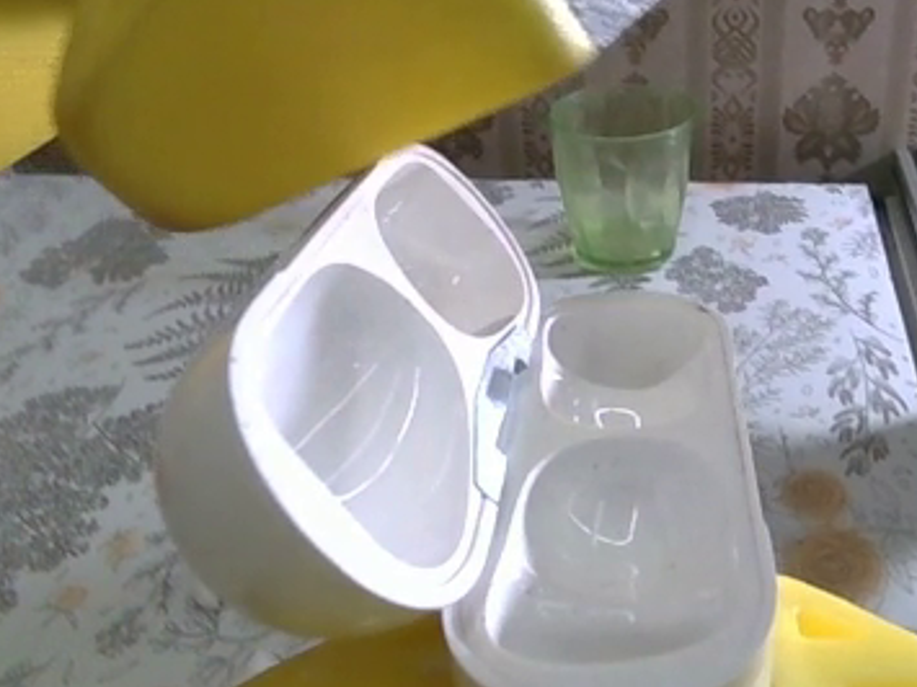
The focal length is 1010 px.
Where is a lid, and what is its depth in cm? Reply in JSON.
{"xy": [264, 473], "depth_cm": 5.3}
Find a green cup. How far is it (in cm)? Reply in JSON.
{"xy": [636, 228], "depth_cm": 58.0}
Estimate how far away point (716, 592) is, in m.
0.06
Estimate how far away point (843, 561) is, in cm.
39.7
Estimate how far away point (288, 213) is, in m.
0.68
